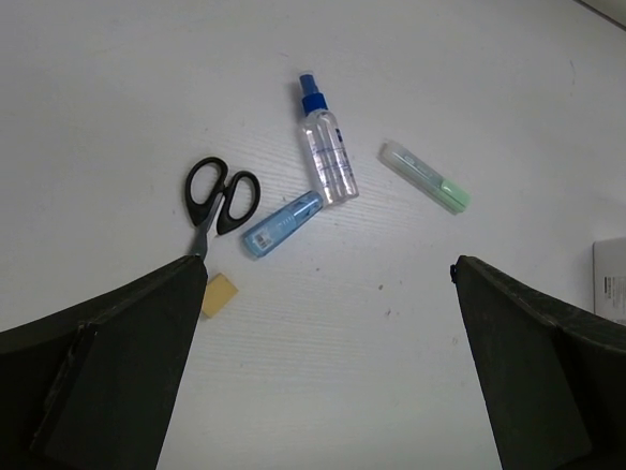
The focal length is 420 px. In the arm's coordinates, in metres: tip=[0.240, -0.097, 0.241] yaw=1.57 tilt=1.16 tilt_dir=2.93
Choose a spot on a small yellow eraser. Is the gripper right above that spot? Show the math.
Small yellow eraser: pixel (220, 290)
Going straight down, the gripper lands at: (222, 292)
Error right in the image ≈ -0.002 m
Error up in the image ≈ 0.002 m
Image right, in the arm's axes = (cos(yaw), sin(yaw)) = (cos(1.57), sin(1.57)) = (0.001, 1.000)
Image up, in the arm's axes = (-sin(yaw), cos(yaw)) = (-1.000, 0.001)
Move = error right * image right + error up * image up = -0.002 * (0.001, 1.000) + 0.002 * (-1.000, 0.001) = (-0.002, -0.002) m
Target = tip + move = (0.240, -0.097) + (-0.002, -0.002) = (0.238, -0.099) m
Distance to move = sqrt((-0.002)^2 + (-0.002)^2) = 0.003 m
Lined up (within 0.02 m)? 0.003 < 0.02, so yes
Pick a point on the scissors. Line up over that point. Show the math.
Scissors: pixel (204, 213)
Going straight down, the gripper lands at: (222, 292)
Error right in the image ≈ -0.018 m
Error up in the image ≈ 0.066 m
Image right, in the arm's axes = (cos(yaw), sin(yaw)) = (cos(1.57), sin(1.57)) = (0.001, 1.000)
Image up, in the arm's axes = (-sin(yaw), cos(yaw)) = (-1.000, 0.001)
Move = error right * image right + error up * image up = -0.018 * (0.001, 1.000) + 0.066 * (-1.000, 0.001) = (-0.066, -0.018) m
Target = tip + move = (0.240, -0.097) + (-0.066, -0.018) = (0.174, -0.115) m
Distance to move = sqrt((-0.066)^2 + (-0.018)^2) = 0.068 m
Already lined up (within 0.02 m)? 0.068 >= 0.02, so no
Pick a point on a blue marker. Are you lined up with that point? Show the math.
Blue marker: pixel (270, 233)
Going straight down, the gripper lands at: (222, 292)
Error right in the image ≈ 0.038 m
Error up in the image ≈ 0.051 m
Image right, in the arm's axes = (cos(yaw), sin(yaw)) = (cos(1.57), sin(1.57)) = (0.001, 1.000)
Image up, in the arm's axes = (-sin(yaw), cos(yaw)) = (-1.000, 0.001)
Move = error right * image right + error up * image up = 0.038 * (0.001, 1.000) + 0.051 * (-1.000, 0.001) = (-0.051, 0.038) m
Target = tip + move = (0.240, -0.097) + (-0.051, 0.038) = (0.189, -0.059) m
Distance to move = sqrt((-0.051)^2 + 0.038^2) = 0.064 m
Lined up (within 0.02 m)? 0.064 >= 0.02, so no
